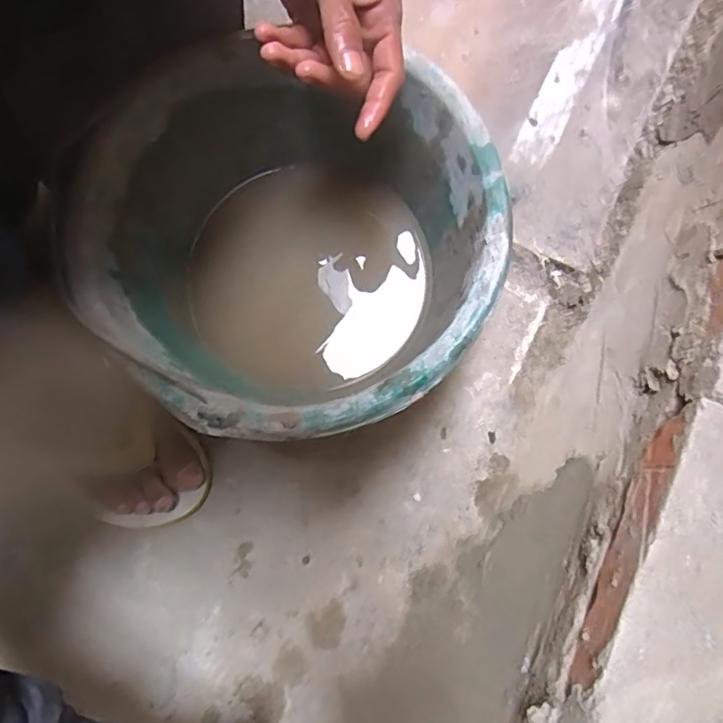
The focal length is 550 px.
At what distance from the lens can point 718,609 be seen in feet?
0.98

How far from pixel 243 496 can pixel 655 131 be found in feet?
1.68

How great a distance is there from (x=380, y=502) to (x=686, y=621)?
0.23m

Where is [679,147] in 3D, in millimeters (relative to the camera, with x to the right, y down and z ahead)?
(291, -195, 503)

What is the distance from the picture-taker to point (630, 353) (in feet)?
1.38

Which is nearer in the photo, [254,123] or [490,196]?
[490,196]

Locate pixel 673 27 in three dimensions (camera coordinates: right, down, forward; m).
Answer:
(0.311, -0.333, 0.548)

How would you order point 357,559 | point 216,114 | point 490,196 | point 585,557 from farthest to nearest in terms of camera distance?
point 357,559 → point 216,114 → point 585,557 → point 490,196

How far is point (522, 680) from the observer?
0.36 m

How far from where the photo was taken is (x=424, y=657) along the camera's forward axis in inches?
16.13

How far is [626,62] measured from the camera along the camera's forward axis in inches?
20.86

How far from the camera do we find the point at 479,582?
410 mm

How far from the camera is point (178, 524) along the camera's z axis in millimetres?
464

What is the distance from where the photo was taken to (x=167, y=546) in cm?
46.2

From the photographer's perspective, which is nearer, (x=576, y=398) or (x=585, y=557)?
(x=585, y=557)

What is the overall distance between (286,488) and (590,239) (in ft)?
1.12

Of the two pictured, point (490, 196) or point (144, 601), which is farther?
point (144, 601)

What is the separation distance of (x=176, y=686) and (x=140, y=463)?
0.578ft

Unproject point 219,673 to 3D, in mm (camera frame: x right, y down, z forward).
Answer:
(-112, 246, 438)

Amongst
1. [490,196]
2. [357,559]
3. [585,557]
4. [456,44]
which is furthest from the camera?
[456,44]

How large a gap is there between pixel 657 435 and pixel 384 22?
302mm

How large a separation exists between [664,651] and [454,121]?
327mm

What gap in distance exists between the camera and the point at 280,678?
16.99 inches
